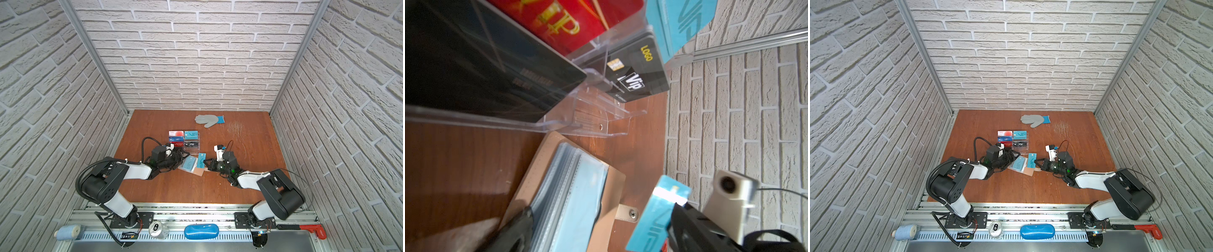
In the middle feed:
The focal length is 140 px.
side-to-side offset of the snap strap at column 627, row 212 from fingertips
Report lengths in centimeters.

4.4 centimeters right, approximately.

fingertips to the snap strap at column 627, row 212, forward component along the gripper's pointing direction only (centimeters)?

That'd be 9.3 centimeters.

